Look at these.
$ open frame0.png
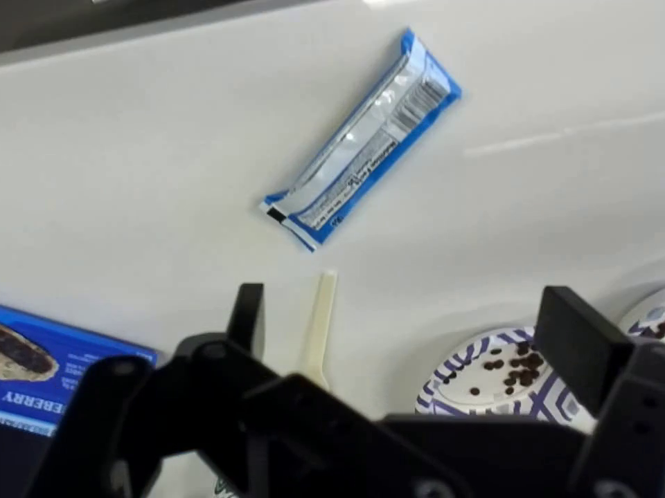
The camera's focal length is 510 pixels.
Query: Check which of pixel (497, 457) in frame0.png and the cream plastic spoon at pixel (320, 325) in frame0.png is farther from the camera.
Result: cream plastic spoon at pixel (320, 325) in frame0.png
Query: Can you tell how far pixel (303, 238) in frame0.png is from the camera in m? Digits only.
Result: 0.337
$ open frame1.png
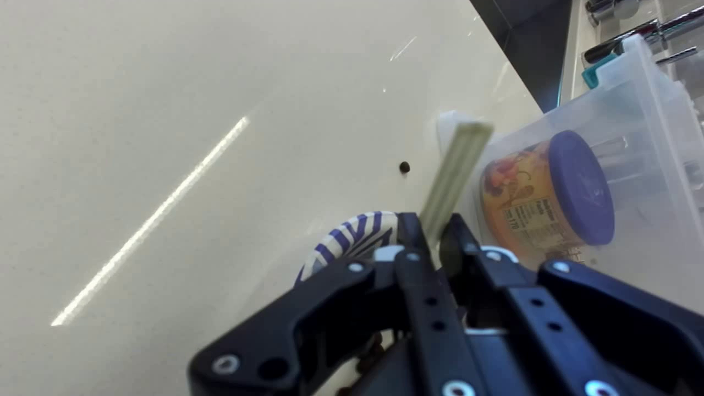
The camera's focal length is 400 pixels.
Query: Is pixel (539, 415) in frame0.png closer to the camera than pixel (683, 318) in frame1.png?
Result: no
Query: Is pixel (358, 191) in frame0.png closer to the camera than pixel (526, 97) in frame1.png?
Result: yes
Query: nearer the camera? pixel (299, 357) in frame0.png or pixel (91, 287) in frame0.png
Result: pixel (91, 287) in frame0.png
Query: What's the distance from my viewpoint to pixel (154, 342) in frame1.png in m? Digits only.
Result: 0.158
